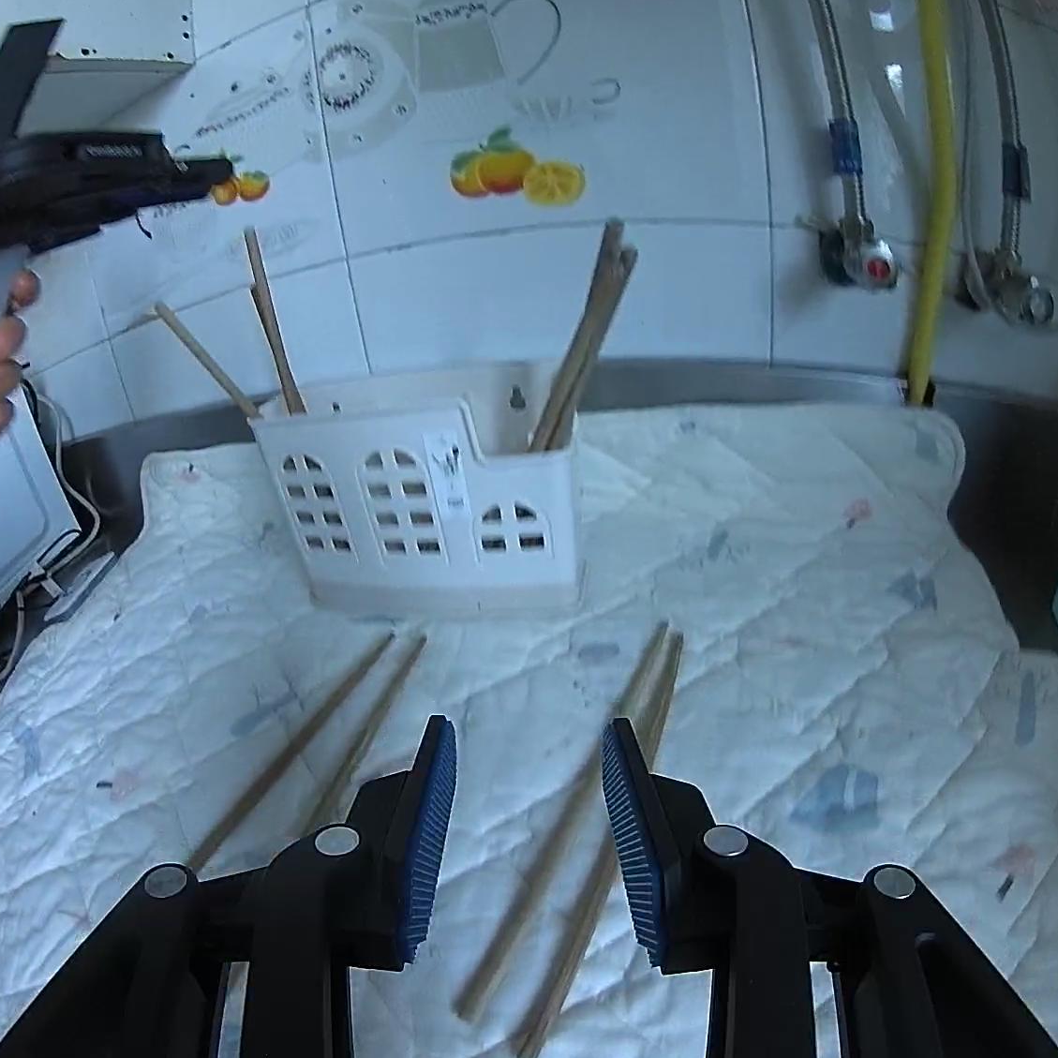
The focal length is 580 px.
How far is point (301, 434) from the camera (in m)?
0.31
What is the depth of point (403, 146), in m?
0.34
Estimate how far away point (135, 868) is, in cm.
22.9
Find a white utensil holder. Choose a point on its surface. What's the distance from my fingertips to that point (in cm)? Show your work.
Where the fingertips would meet: pixel (527, 748), depth: about 12.9 cm
White utensil holder: pixel (418, 504), depth: about 32.6 cm
Forward = object depth - fingertip depth = 32.6 - 12.9 = 19.7 cm
Right of the fingertips: about -6.1 cm
Down from the fingertips: about -8.5 cm
Distance = sqrt(forward^2 + right^2 + down^2) = sqrt(19.7^2 + (-6.1)^2 + (-8.5)^2) = 22.3 cm
